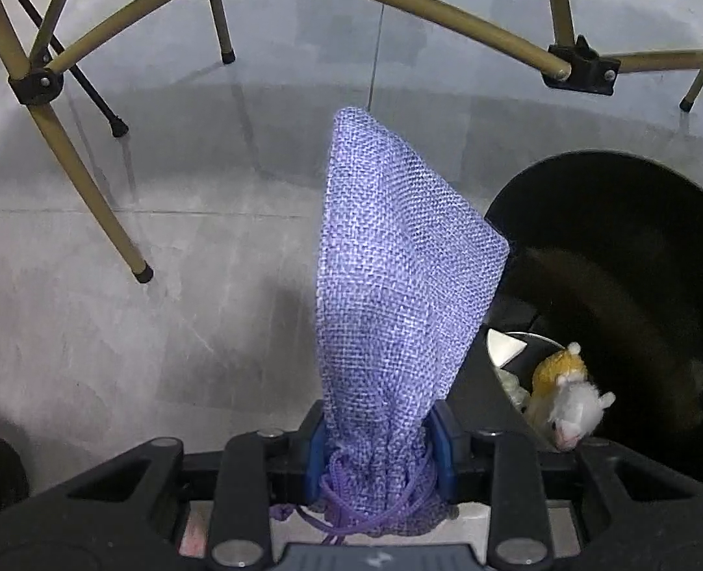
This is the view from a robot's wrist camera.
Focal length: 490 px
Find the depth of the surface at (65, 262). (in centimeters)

57.8 cm

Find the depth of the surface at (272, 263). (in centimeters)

56.4 cm

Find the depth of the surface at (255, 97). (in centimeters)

70.3 cm

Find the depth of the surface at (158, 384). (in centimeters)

49.8 cm

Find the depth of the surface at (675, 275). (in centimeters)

31.6 cm

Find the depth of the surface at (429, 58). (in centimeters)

73.8 cm

